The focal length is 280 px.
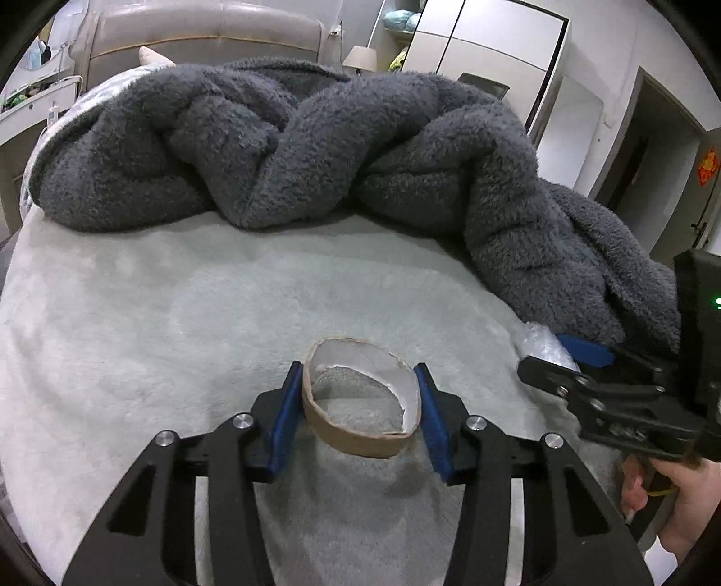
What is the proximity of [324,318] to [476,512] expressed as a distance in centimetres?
13.0

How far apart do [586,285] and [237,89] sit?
33.9 centimetres

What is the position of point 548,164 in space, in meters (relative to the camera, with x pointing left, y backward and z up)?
(-1.526, -1.643, 1.070)

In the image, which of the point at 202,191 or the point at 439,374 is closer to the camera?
the point at 439,374

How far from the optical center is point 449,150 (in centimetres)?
18.0

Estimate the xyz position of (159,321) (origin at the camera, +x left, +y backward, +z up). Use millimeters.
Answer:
(110, -125, -13)

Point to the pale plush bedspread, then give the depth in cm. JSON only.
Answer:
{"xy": [135, 316], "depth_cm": 12.0}

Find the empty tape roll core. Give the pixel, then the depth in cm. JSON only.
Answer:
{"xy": [361, 406], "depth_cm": 11.9}

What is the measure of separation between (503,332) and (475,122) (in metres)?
0.16

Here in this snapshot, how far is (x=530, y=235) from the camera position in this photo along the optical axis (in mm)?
194

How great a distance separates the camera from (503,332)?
193 mm

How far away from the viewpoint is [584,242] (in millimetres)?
218

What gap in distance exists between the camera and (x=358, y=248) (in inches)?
8.77

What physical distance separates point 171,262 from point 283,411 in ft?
0.46

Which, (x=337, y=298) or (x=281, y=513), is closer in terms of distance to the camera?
(x=281, y=513)

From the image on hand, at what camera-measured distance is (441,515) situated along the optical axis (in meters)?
0.09

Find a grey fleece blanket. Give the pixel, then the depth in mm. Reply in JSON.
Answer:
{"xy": [316, 149], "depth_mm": 183}

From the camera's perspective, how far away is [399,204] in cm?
23.5

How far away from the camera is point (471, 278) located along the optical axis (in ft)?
0.78

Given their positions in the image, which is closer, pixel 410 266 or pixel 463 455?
pixel 463 455
